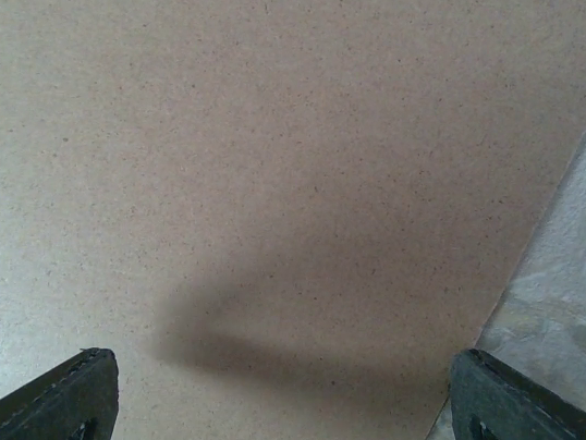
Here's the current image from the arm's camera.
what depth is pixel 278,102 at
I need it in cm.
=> 11.1 centimetres
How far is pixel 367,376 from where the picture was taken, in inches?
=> 4.1 inches
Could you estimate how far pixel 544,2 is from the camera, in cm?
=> 9.5 centimetres
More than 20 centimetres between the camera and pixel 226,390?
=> no
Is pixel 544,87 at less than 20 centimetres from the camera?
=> yes
